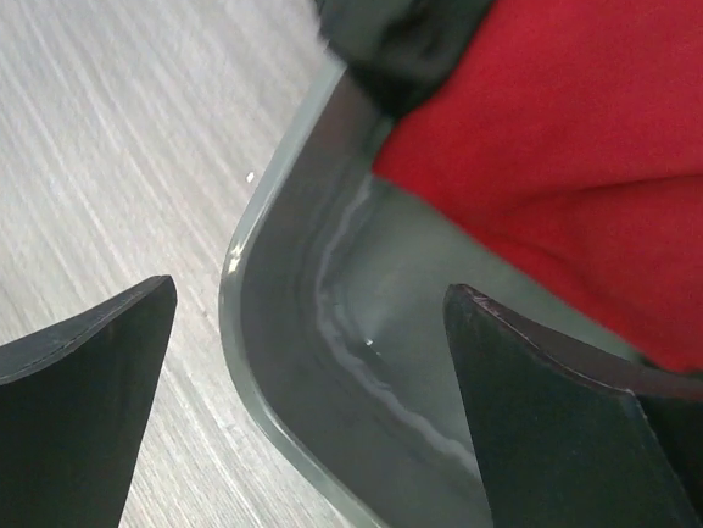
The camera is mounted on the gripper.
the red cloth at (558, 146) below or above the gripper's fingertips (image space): above
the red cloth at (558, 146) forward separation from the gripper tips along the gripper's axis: 1.6 in
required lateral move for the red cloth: right
